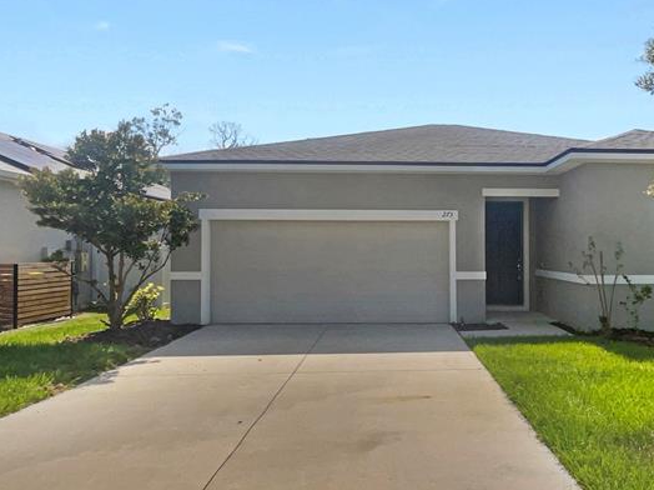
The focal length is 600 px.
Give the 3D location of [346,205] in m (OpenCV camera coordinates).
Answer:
(0.44, -0.77, 11.77)

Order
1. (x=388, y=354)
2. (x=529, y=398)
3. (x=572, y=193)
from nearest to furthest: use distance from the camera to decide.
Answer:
(x=529, y=398) < (x=388, y=354) < (x=572, y=193)

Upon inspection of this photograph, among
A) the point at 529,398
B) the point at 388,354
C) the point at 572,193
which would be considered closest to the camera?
the point at 529,398

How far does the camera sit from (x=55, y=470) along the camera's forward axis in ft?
15.6

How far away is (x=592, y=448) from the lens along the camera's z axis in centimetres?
432

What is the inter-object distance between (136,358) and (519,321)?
6.86 metres

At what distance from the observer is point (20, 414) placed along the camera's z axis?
6.32 meters

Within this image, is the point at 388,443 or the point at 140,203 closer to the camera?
the point at 388,443

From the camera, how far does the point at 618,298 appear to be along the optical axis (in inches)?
385

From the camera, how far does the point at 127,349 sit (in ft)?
31.1

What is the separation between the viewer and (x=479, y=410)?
224 inches

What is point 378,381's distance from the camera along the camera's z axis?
7047mm

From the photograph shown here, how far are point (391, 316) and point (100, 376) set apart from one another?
18.4 ft

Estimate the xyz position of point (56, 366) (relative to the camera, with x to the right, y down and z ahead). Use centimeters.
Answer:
(-329, 151, 813)

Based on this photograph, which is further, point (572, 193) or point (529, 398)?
point (572, 193)

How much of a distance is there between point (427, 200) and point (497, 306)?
3.50 metres

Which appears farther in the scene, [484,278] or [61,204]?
[484,278]

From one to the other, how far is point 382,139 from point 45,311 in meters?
8.02

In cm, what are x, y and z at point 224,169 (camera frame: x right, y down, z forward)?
(-188, -145, 1188)

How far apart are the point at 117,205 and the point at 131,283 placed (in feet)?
24.0

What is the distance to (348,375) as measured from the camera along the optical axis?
24.4 ft

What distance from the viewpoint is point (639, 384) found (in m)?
6.01

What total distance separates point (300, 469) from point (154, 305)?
1026 centimetres
